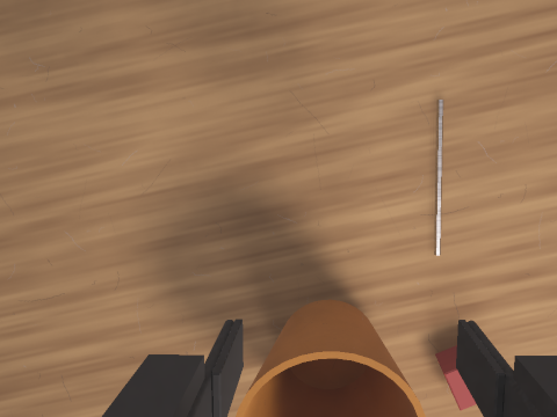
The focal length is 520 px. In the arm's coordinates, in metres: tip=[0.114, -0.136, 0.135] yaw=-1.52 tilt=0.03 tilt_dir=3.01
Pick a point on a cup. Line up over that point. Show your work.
Cup: at (330, 378)
Going straight down, the gripper lands at: (339, 245)
Offset right in the picture ≈ -0.004 m
Offset up in the picture ≈ -0.077 m
Picture right, in the arm's axes = (cos(yaw), sin(yaw)) = (cos(-1.52), sin(-1.52)) = (0.051, -0.999)
Picture up, in the arm's axes = (-sin(yaw), cos(yaw)) = (0.999, 0.051)
Move = offset right * picture right + offset up * picture up = -0.004 * (0.051, -0.999) + (-0.077) * (0.999, 0.051) = (-0.077, 0.000) m
Target = tip + move = (0.114, -0.136) + (-0.077, 0.000) = (0.037, -0.136) m
Length of the move = sqrt((-0.077)^2 + 0.000^2) = 0.077 m
Already lined up (within 0.02 m)? 0.077 >= 0.02, so no
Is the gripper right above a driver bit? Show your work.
Driver bit: at (439, 176)
Going straight down, the gripper lands at: (339, 245)
Offset right in the picture ≈ 0.054 m
Offset up in the picture ≈ 0.040 m
Picture right, in the arm's axes = (cos(yaw), sin(yaw)) = (cos(-1.52), sin(-1.52)) = (0.051, -0.999)
Picture up, in the arm's axes = (-sin(yaw), cos(yaw)) = (0.999, 0.051)
Move = offset right * picture right + offset up * picture up = 0.054 * (0.051, -0.999) + 0.040 * (0.999, 0.051) = (0.043, -0.052) m
Target = tip + move = (0.114, -0.136) + (0.043, -0.052) = (0.157, -0.188) m
Length of the move = sqrt(0.043^2 + (-0.052)^2) = 0.067 m
Lined up (within 0.02 m)? 0.067 >= 0.02, so no
